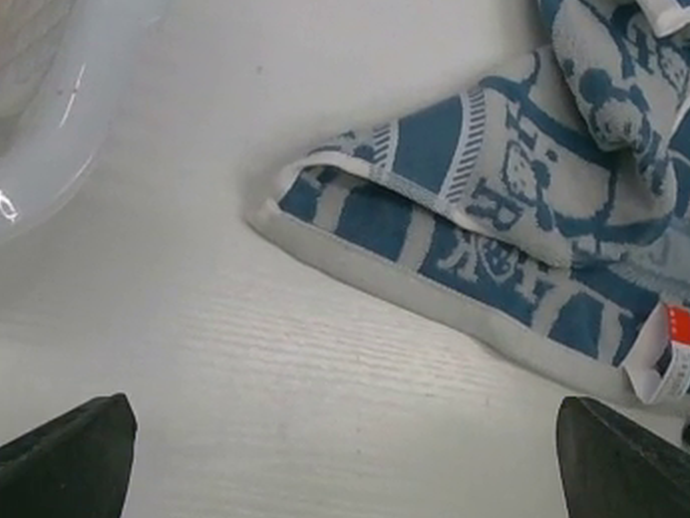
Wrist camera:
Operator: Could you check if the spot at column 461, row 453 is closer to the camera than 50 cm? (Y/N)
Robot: Y
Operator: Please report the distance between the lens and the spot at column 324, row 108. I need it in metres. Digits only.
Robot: 0.300
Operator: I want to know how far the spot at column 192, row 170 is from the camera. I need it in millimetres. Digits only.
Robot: 275
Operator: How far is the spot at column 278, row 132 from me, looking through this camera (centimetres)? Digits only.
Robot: 29.1
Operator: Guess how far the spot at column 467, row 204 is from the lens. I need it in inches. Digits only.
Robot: 12.0
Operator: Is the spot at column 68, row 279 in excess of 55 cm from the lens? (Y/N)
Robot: N
